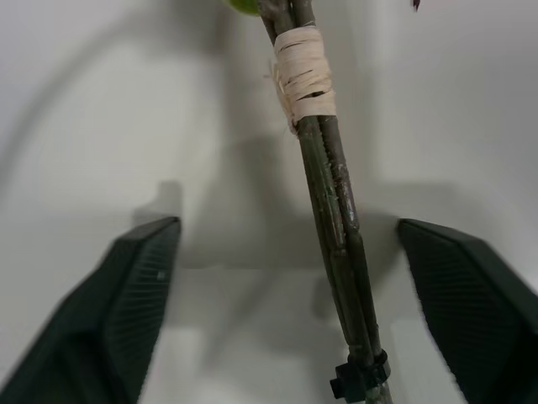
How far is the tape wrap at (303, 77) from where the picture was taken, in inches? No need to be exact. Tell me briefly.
The range from the camera to the tape wrap at (303, 77) is 3 in.
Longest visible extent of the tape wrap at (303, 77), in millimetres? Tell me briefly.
The longest measurement of the tape wrap at (303, 77) is around 22 mm.
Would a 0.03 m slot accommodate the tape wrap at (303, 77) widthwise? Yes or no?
Yes.
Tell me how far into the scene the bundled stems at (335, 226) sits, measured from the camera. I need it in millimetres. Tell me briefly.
Relative to the camera, the bundled stems at (335, 226) sits at a depth of 85 mm.
